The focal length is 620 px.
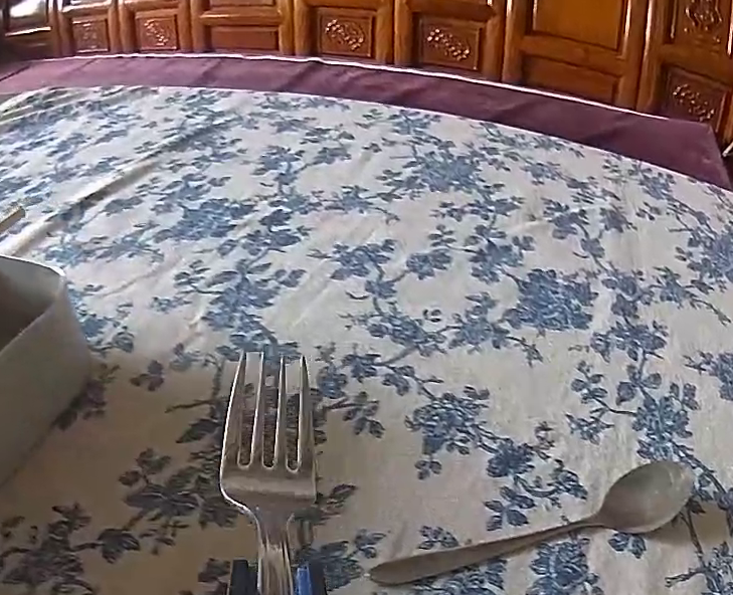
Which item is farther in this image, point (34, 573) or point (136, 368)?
point (136, 368)

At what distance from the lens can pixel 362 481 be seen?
0.794ft

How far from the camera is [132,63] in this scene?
1.278 meters

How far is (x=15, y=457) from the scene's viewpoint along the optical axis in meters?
0.235

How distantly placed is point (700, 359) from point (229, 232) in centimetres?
30.1

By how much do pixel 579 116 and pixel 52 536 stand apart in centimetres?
100.5

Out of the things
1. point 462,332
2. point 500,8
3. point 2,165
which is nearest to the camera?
point 462,332

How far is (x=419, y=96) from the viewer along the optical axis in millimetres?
1014

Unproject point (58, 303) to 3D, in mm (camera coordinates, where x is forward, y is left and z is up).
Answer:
(250, 134, 2)

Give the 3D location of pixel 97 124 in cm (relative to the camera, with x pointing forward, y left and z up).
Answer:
(60.6, 27.8, 19.8)

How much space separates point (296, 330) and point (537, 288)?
0.146 m

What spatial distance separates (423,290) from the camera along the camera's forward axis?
0.352 m

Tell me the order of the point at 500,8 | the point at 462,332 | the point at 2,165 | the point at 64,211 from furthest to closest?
the point at 500,8 > the point at 2,165 > the point at 64,211 > the point at 462,332

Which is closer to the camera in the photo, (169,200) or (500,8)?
(169,200)

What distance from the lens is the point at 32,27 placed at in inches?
58.57

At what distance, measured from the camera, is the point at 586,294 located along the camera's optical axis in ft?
1.182

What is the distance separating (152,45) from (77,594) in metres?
1.466

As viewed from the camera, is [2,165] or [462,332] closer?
[462,332]

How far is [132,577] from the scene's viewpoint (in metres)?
0.199

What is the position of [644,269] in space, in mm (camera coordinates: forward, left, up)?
(392, -188, 26)

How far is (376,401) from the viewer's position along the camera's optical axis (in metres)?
0.280

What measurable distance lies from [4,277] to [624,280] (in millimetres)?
366

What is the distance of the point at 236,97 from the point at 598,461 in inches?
21.36
